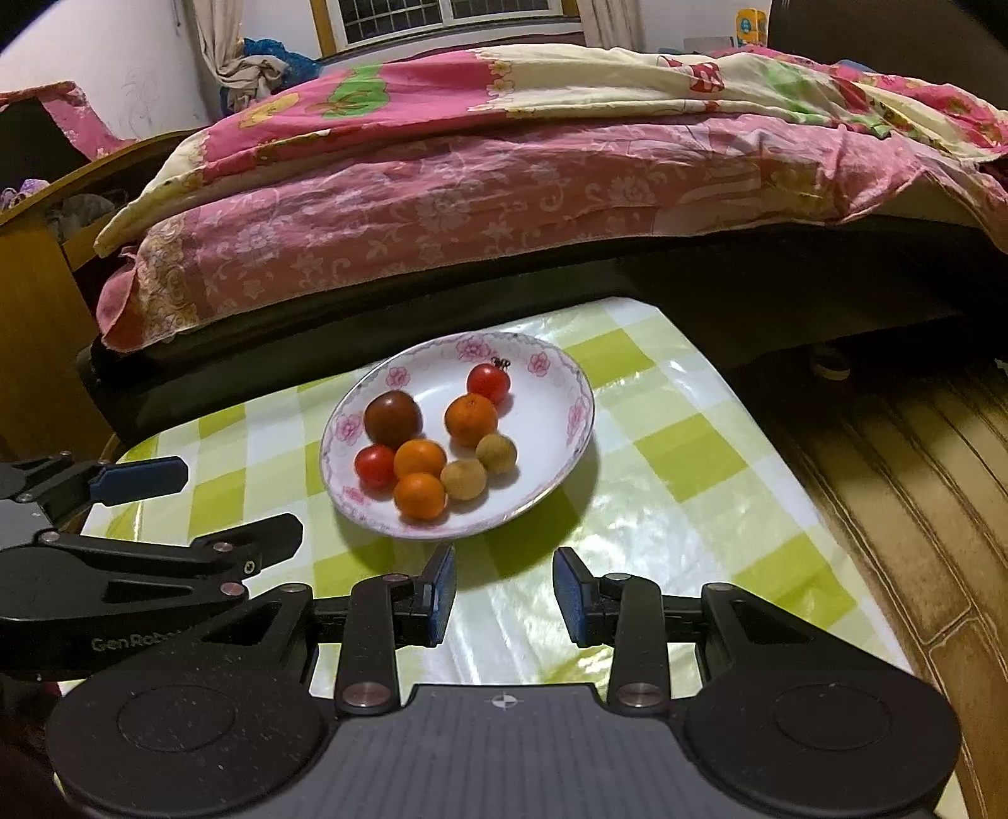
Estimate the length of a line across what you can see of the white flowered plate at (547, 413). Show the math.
Physical span: about 18.0 cm
Opposite edges: (327, 489), (587, 381)
Span in pixels = sqrt((587 - 327)^2 + (489 - 381)^2) = 282 px
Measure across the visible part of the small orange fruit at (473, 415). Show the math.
Physical span: about 3.4 cm
Opposite edges: (450, 434), (491, 402)
Span in pixels = sqrt((491 - 450)^2 + (434 - 402)^2) = 52 px
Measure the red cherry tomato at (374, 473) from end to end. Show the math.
Physical span: about 2.8 cm
Opposite edges: (373, 445), (376, 489)
Span in pixels = sqrt((376 - 373)^2 + (489 - 445)^2) = 44 px
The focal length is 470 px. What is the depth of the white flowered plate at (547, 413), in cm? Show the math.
Distance from the camera = focal length * physical span / span in pixels = 470 * 18.0 / 282 = 30.0 cm
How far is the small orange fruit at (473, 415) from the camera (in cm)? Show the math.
Distance from the camera = focal length * physical span / span in pixels = 470 * 3.4 / 52 = 30.7 cm
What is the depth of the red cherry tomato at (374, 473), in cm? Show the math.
Distance from the camera = focal length * physical span / span in pixels = 470 * 2.8 / 44 = 29.9 cm
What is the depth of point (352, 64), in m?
1.880
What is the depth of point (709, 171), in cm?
34.8
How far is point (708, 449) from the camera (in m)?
0.285
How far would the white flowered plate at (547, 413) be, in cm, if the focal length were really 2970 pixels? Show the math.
Distance from the camera = focal length * physical span / span in pixels = 2970 * 18.0 / 282 = 189.6 cm
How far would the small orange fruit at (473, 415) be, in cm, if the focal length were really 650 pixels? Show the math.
Distance from the camera = focal length * physical span / span in pixels = 650 * 3.4 / 52 = 42.5 cm
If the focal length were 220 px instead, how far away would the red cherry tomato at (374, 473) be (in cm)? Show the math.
Distance from the camera = focal length * physical span / span in pixels = 220 * 2.8 / 44 = 14.0 cm
